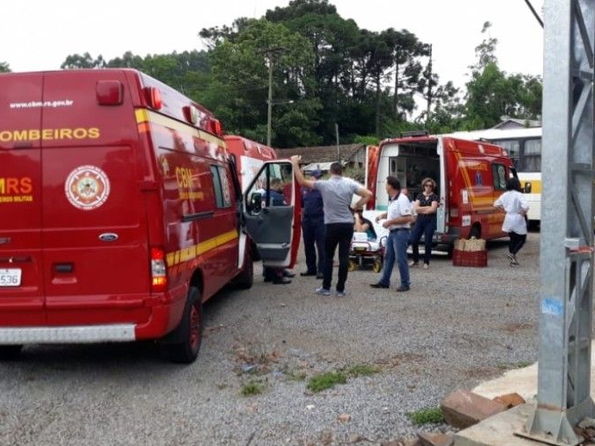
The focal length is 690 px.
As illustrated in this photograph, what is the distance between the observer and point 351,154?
47298 millimetres

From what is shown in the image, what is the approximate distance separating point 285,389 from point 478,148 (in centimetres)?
1029

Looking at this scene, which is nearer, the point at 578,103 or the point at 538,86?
the point at 578,103

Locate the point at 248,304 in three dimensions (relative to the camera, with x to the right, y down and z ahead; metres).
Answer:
(-0.65, 1.08, 9.08)

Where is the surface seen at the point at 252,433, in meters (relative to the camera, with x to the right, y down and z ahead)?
(-0.30, 1.41, 4.60)

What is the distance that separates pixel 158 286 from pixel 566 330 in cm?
313

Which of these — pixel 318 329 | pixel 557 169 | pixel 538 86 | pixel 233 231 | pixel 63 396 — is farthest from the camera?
pixel 538 86

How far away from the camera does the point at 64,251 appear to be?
219 inches

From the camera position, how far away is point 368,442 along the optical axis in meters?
4.38

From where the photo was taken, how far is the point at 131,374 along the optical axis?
611cm

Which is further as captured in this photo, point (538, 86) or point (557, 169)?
point (538, 86)

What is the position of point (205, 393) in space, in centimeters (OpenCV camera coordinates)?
(-73, 136, 550)

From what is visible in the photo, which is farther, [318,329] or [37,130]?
[318,329]

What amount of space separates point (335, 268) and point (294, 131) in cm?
4134

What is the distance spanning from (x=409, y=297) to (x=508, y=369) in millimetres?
3562

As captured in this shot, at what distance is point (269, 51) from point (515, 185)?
3523 centimetres

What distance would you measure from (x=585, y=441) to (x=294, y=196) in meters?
6.85

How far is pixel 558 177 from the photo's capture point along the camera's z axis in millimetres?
3855

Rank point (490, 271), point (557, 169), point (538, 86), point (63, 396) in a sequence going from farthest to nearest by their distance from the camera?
point (538, 86) → point (490, 271) → point (63, 396) → point (557, 169)

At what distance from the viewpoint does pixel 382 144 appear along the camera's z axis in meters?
14.1

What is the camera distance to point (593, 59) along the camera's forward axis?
400cm

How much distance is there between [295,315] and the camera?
8220 millimetres

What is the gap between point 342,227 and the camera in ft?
29.6
